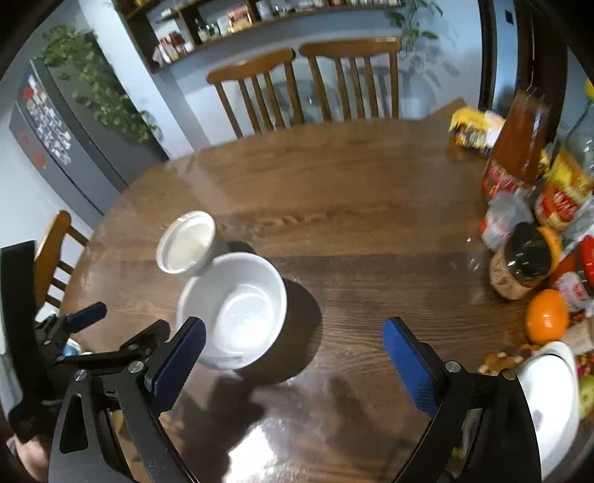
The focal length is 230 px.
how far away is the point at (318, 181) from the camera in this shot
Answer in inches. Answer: 11.8in
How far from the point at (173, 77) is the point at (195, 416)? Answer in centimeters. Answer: 145.1cm
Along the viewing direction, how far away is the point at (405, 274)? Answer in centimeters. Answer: 20.1cm
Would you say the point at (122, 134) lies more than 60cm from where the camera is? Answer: yes
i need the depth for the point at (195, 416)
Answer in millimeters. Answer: 172mm
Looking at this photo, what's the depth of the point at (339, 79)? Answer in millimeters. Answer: 753mm
